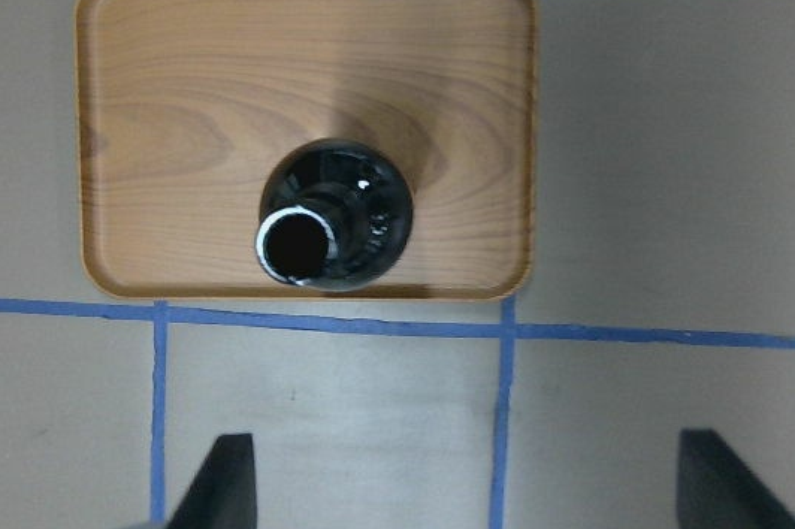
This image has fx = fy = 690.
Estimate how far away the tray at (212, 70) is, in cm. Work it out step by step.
Actual size ≈ 31.1 cm
Edge pixels: (79, 133), (532, 133)
Size in the image = 532 - 79 = 453 px
Depth = focal length · actual size / size in the image = 690 · 31.1 / 453 = 47.4 cm
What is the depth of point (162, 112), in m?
0.475
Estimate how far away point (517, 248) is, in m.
0.473
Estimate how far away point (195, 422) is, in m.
0.494
